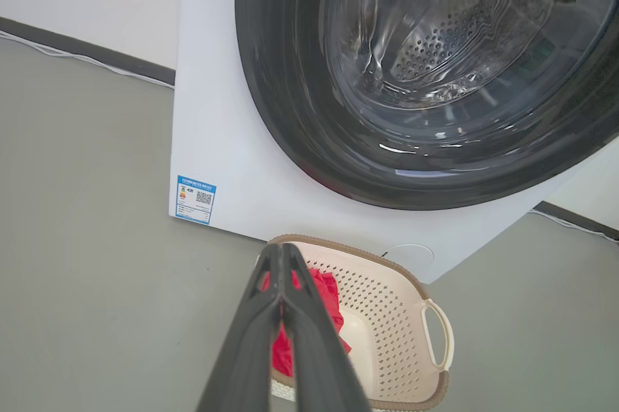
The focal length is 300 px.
If this photo were flipped top-to-bottom, on which side would the white loop handle appear, left or right?
Answer:
Right.
If the image were flipped top to bottom before planning, on which side, left or right, would the white loop handle appear?
Answer:
Right.
